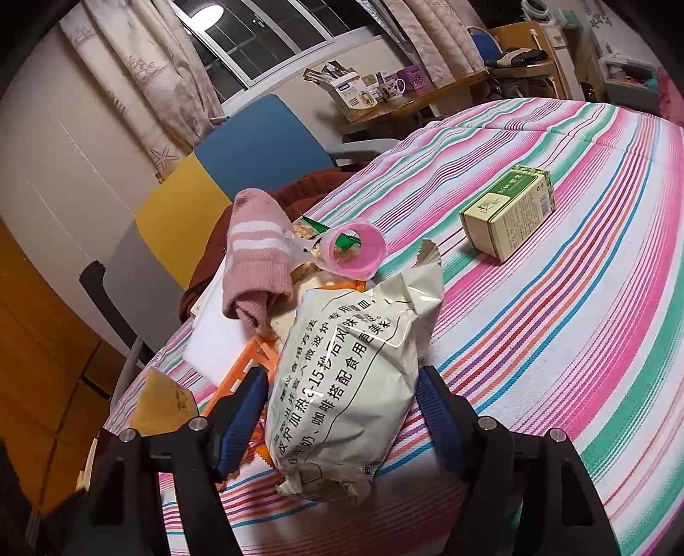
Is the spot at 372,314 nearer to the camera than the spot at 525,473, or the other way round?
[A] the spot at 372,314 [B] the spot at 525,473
[B]

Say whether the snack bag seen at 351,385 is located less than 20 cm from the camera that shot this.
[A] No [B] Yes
[B]

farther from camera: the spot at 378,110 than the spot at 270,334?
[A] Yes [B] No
[A]

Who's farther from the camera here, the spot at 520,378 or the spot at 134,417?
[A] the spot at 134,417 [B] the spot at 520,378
[A]

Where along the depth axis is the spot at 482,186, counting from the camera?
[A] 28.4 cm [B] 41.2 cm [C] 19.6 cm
[C]

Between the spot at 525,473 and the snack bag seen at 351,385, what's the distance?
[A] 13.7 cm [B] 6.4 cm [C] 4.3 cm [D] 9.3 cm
[B]

